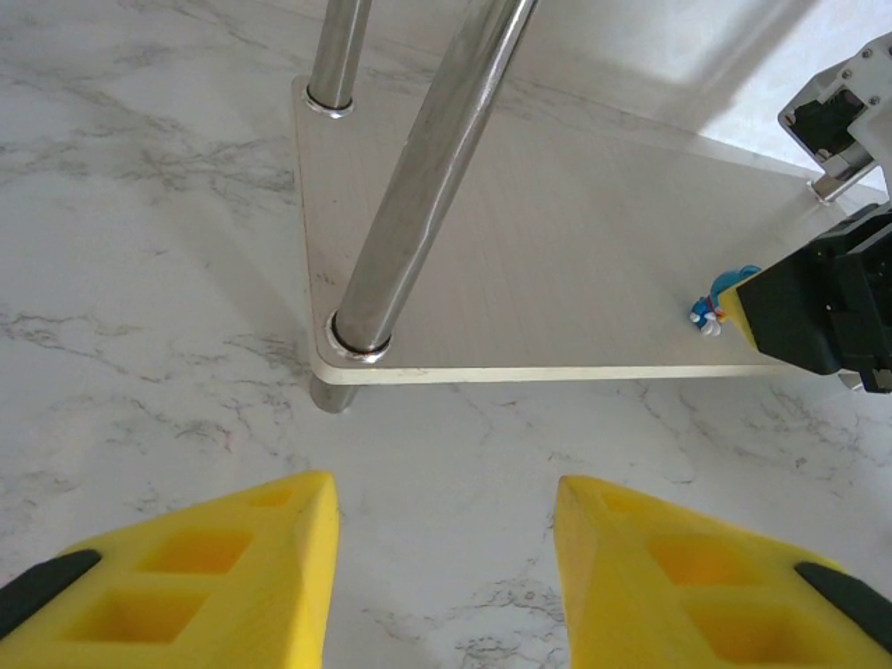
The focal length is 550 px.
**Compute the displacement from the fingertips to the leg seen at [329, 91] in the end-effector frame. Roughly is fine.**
left 69 mm, up 41 mm, forward 258 mm

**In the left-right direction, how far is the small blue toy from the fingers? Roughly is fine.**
right 155 mm

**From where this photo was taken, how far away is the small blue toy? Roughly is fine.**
330 mm

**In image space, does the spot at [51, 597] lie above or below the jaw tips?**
below

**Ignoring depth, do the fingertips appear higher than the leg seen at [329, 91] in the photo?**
no

